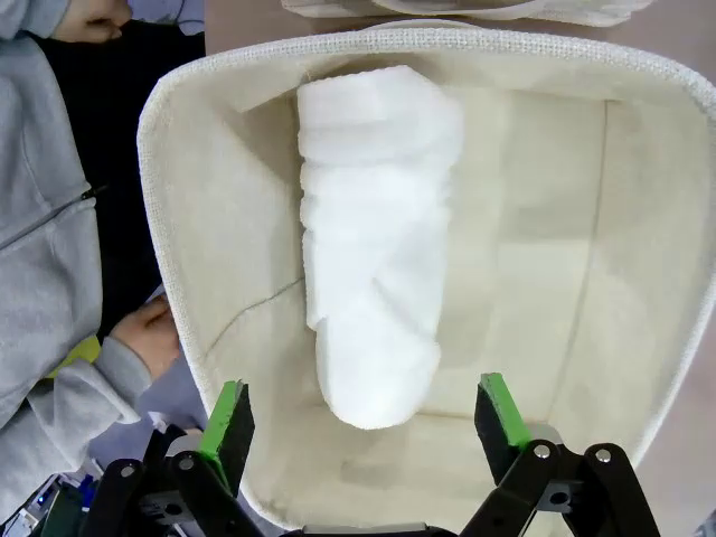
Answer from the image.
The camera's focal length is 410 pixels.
Q: Farther one, the spot at pixel [468, 382] or the white towel at [375, 247]?
(A) the white towel at [375, 247]
(B) the spot at pixel [468, 382]
A: (B)
Q: What depth does the camera see the spot at pixel [688, 333] at?
(A) 20 cm
(B) 12 cm
(C) 7 cm
A: (B)
Q: How far is the white towel at [375, 247] located from the spot at pixel [688, 333]?
(A) 9 cm
(B) 5 cm
(C) 15 cm
(D) 25 cm
A: (C)
Q: How far is the spot at pixel [270, 64] from where the picture was taken?
(A) 12 cm
(B) 7 cm
A: (A)
Q: What distance separates the spot at pixel [78, 188] from the camera?
(A) 7 cm
(B) 15 cm
(C) 30 cm
A: (C)
